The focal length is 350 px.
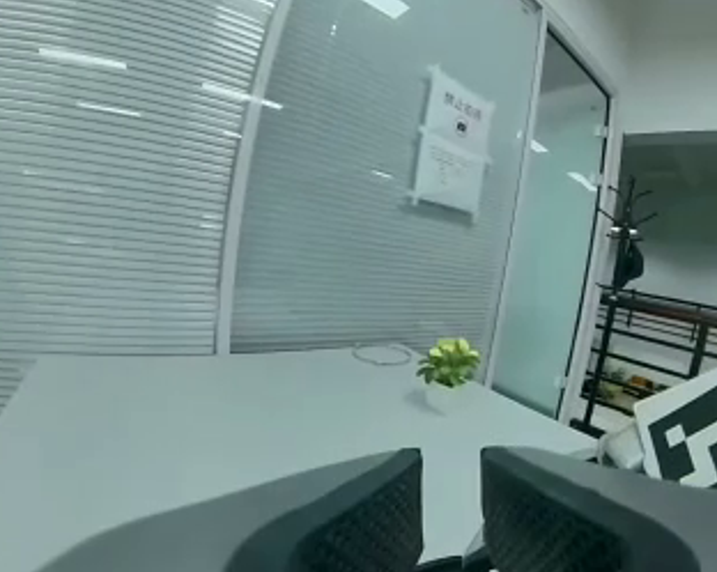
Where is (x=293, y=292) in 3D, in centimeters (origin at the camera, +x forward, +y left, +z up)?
(98.0, 18.2, -1.9)

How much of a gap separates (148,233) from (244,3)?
0.615m

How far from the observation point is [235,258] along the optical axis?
87.9 cm

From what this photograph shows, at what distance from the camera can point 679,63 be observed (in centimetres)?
139.1

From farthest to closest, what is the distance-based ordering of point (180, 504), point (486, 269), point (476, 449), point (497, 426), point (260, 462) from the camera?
1. point (486, 269)
2. point (497, 426)
3. point (476, 449)
4. point (260, 462)
5. point (180, 504)

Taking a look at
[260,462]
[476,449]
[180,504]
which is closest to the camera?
[180,504]

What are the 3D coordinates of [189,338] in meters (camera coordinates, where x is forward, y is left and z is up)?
(0.871, 0.429, -0.131)

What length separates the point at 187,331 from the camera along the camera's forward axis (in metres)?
0.866

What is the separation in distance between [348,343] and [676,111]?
236.7 centimetres

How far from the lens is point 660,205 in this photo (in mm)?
2541

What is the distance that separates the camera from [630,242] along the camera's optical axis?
158.7 centimetres

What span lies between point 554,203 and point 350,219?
1195 mm

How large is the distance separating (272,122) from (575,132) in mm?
1645

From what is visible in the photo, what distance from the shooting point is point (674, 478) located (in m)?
0.098

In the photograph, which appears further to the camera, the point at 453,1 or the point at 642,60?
the point at 642,60

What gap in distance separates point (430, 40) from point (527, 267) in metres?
1.094

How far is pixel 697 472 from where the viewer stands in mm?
89

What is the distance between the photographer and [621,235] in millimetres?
1607

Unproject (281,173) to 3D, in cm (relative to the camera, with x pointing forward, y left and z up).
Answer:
(90.8, 20.8, 29.3)

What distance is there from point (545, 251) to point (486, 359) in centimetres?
68.1

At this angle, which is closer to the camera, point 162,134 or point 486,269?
point 162,134

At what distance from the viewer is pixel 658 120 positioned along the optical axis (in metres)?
1.539
